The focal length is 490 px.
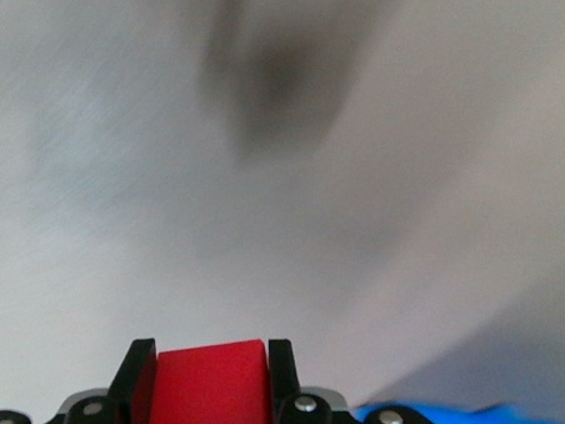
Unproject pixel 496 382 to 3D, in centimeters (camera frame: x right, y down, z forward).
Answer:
(17.2, 13.7, 41.1)

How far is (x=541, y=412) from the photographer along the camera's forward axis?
466mm

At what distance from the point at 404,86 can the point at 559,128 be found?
82 mm

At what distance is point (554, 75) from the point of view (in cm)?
20.9

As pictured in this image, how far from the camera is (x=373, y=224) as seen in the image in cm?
26.0

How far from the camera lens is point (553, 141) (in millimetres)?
235

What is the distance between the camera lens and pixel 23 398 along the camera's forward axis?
0.347m

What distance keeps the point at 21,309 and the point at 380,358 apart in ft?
0.803

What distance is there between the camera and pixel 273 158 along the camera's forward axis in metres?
0.221

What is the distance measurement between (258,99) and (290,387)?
0.115 meters

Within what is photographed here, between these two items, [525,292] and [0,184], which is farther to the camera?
[525,292]

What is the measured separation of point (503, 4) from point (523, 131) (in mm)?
67

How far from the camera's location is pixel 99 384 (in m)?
0.345

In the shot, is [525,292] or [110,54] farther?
[525,292]

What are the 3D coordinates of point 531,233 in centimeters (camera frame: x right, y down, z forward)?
(13.9, 1.1, 28.2)

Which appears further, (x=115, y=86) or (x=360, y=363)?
(x=360, y=363)

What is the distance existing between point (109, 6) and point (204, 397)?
133 mm

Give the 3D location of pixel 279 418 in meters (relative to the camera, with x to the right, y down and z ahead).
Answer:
(-0.001, 0.047, 0.114)

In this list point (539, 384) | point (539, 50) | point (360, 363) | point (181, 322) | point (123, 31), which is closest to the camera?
point (123, 31)

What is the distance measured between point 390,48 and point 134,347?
14.4 centimetres

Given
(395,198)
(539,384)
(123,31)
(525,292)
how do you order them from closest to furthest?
(123,31) < (395,198) < (525,292) < (539,384)

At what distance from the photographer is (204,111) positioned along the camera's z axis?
19.8cm

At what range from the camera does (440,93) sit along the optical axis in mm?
208
